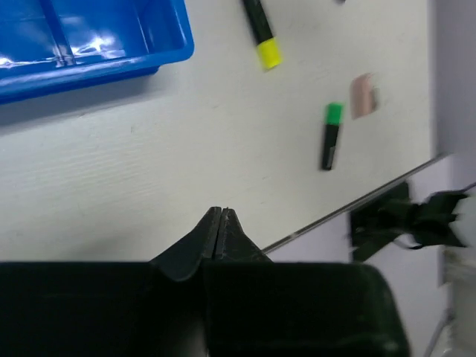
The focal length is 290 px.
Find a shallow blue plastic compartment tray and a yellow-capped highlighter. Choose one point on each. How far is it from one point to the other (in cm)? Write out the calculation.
Shallow blue plastic compartment tray: at (62, 44), depth ~ 25.4 cm
Yellow-capped highlighter: at (268, 51), depth ~ 36.2 cm
Difference across the image ~ 19.9 cm
Depth difference = 36.2 - 25.4 = 10.8 cm
Distance = sqrt(difference across the image**2 + depth difference**2) = sqrt(19.9**2 + 10.8**2) = 22.6 cm
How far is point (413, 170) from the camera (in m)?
0.61
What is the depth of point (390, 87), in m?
0.52
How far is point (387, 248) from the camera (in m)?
0.59
